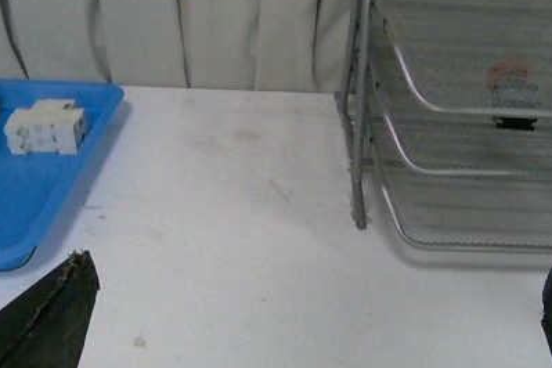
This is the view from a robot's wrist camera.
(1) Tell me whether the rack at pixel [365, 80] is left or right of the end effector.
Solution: right
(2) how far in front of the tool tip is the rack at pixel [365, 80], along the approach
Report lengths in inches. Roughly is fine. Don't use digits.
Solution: sixteen inches
